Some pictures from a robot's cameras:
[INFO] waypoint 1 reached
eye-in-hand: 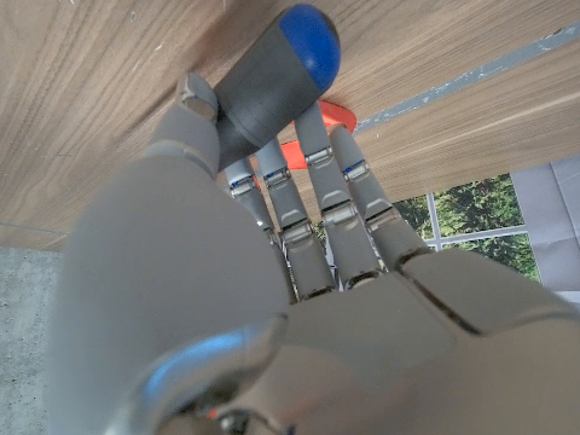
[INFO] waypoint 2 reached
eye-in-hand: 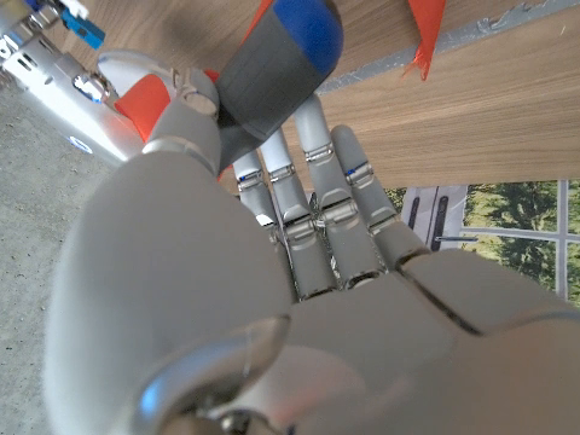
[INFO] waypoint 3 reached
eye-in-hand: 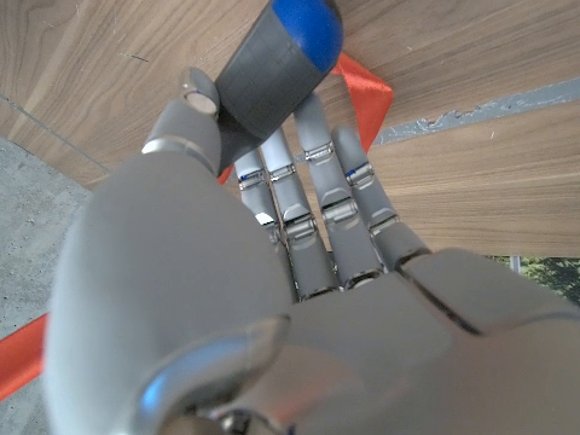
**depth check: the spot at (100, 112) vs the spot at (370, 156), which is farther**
the spot at (100, 112)

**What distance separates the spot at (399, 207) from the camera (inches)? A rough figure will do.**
approximately 16 inches

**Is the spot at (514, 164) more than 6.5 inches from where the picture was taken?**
yes

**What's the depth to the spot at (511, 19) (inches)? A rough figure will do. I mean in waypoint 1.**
approximately 8 inches

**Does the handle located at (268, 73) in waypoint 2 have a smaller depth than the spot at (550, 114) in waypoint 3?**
yes

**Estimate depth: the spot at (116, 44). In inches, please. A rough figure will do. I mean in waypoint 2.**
approximately 17 inches

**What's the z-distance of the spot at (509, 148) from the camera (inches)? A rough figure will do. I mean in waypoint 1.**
approximately 15 inches

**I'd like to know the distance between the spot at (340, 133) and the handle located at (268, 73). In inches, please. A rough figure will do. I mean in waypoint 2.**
approximately 2 inches

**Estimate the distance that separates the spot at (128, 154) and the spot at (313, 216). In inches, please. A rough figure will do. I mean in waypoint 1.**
approximately 14 inches

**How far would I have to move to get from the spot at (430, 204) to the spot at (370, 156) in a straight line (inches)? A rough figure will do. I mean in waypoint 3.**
approximately 4 inches

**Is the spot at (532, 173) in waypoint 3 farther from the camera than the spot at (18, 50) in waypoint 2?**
yes

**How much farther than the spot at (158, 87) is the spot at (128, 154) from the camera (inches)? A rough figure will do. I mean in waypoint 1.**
approximately 4 inches

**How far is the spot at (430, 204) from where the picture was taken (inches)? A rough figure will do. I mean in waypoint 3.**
approximately 15 inches

